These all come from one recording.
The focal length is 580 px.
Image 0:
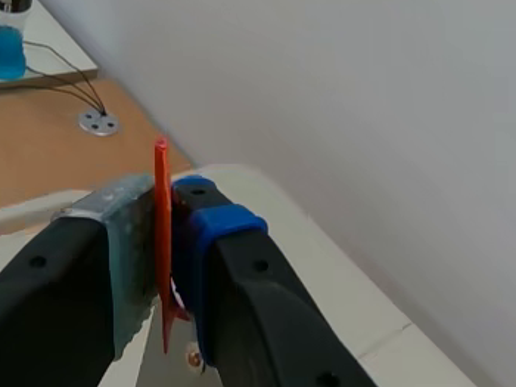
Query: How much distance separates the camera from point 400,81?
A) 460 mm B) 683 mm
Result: B) 683 mm
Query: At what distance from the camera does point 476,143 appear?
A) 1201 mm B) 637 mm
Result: B) 637 mm
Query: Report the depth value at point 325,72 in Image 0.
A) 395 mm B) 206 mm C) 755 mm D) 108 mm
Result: C) 755 mm
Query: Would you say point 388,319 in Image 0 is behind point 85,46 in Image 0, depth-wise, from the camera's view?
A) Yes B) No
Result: B) No
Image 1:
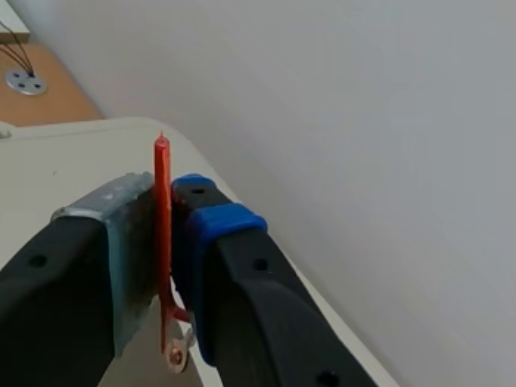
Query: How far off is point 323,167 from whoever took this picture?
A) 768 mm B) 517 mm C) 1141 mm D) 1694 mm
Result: A) 768 mm
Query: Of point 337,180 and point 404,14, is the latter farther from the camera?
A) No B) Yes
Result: A) No
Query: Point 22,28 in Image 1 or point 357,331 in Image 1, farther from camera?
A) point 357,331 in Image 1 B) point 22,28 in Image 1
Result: B) point 22,28 in Image 1
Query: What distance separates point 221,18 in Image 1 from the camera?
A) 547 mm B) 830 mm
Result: B) 830 mm
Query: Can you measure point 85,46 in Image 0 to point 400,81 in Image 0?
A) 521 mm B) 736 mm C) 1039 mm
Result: B) 736 mm
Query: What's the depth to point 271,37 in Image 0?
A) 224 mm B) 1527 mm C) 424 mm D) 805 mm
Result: D) 805 mm
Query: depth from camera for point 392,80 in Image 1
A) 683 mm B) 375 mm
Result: A) 683 mm
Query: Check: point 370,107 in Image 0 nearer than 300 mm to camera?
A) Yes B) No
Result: B) No
